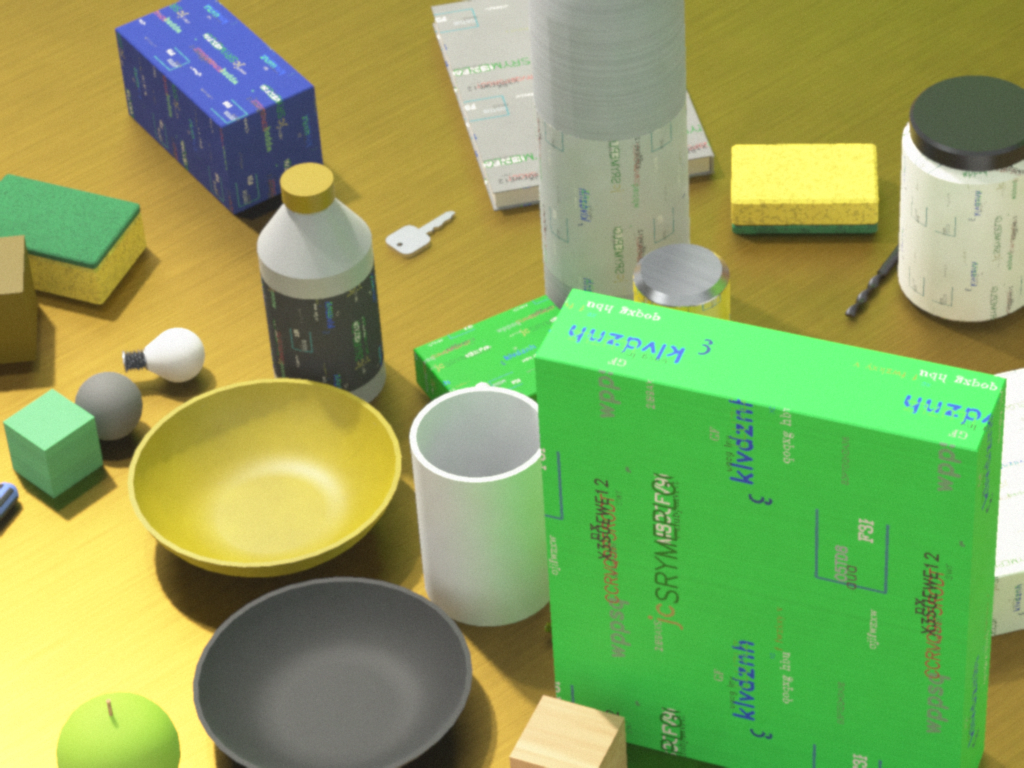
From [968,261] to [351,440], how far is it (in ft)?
1.236

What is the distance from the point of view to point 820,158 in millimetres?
2057

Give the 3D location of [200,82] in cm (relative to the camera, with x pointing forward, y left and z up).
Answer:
(207.7, 19.6, 19.0)

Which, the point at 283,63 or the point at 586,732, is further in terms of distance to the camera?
the point at 283,63

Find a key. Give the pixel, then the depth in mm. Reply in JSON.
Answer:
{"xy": [415, 237], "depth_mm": 2057}

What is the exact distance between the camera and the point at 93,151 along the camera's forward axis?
7.041ft

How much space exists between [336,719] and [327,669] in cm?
3.7

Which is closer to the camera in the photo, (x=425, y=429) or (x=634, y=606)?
(x=634, y=606)

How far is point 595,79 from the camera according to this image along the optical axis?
1844mm

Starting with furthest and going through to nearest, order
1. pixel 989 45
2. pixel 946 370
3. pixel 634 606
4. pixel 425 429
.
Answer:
pixel 989 45 → pixel 425 429 → pixel 634 606 → pixel 946 370

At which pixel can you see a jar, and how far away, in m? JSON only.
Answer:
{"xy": [964, 199], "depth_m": 1.906}

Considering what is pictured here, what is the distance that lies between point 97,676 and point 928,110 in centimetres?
57.9

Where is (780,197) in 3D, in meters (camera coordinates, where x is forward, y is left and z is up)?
(2.031, -0.165, 0.115)

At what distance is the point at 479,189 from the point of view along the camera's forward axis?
2.095 metres

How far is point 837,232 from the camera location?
2.042 meters

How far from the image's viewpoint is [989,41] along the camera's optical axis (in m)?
2.184

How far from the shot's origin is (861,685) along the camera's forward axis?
1.642 metres

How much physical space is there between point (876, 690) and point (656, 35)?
0.409 metres

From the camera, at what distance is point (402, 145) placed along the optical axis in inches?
83.99
